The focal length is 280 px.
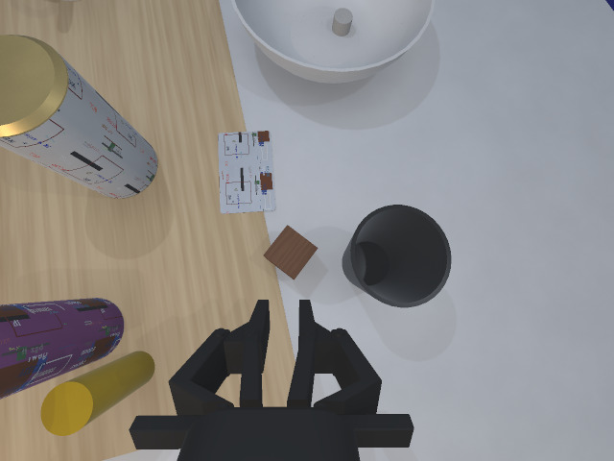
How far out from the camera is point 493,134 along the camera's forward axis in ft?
1.016

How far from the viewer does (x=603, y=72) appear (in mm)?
334

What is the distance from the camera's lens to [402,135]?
0.303 meters

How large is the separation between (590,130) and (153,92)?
48.6cm

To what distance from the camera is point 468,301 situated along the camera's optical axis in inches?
10.77

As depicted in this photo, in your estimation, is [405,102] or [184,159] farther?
[405,102]

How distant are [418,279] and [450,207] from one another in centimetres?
11.7

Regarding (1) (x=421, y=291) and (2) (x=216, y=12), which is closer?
(1) (x=421, y=291)

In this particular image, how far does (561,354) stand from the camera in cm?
26.9

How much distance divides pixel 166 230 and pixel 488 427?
34.9 cm

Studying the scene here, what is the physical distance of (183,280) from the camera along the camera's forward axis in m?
0.259

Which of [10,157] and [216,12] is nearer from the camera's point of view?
[10,157]

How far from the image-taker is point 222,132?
289 millimetres

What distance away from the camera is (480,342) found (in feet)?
0.875

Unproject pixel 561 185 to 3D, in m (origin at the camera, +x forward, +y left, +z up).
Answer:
(0.303, -0.276, 0.048)

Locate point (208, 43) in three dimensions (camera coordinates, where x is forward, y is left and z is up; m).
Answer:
(0.308, 0.108, 0.205)

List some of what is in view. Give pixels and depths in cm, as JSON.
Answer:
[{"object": "cap", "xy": [342, 22], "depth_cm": 30.1}, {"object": "bowl", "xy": [325, 48], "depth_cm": 31.2}, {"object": "card", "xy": [246, 172], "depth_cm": 28.2}, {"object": "cylinder", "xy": [94, 393], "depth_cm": 17.1}, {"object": "can", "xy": [54, 339], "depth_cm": 17.3}, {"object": "cube", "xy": [290, 252], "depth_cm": 23.7}]

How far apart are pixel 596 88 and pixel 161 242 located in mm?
515
